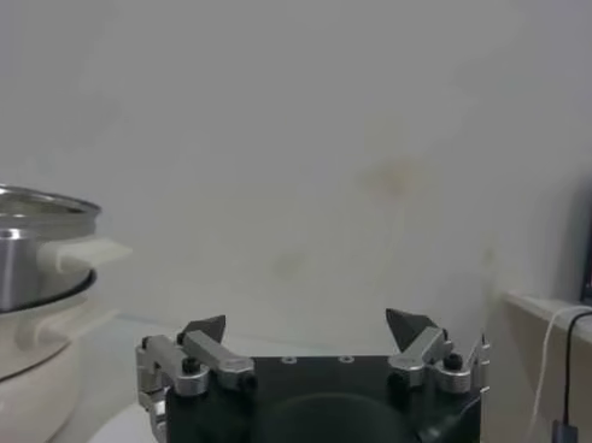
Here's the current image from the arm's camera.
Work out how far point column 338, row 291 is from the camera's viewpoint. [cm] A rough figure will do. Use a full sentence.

Point column 338, row 291 appears at a camera distance of 71 centimeters.

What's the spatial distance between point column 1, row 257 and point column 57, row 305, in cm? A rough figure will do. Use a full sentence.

The 3D distance between point column 1, row 257 and point column 57, row 305 comes to 6 centimeters.

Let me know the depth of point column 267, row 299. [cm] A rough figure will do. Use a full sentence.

Along the camera's viewing axis, point column 267, row 299 is 71 centimeters out.

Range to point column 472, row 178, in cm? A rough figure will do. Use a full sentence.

The depth of point column 472, row 178 is 71 centimeters.

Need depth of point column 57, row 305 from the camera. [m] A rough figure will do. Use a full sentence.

Point column 57, row 305 sits 0.32 meters from the camera.

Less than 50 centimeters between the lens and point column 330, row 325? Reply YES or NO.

NO

